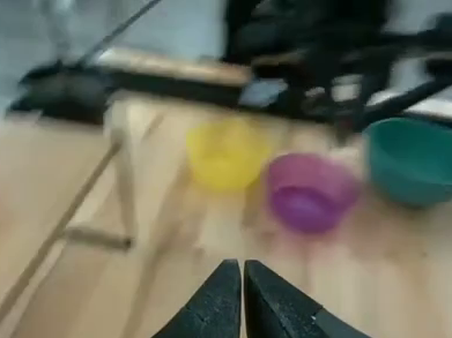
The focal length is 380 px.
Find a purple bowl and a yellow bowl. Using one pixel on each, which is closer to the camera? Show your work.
Purple bowl: at (311, 183), depth ≈ 52.3 cm
Yellow bowl: at (229, 144), depth ≈ 59.3 cm
Depths: 52.3 < 59.3
Closer: purple bowl
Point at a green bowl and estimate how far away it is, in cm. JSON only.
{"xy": [424, 159], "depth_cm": 54.2}
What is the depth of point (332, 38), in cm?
30.0
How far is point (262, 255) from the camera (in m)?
0.44
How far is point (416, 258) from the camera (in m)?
0.45
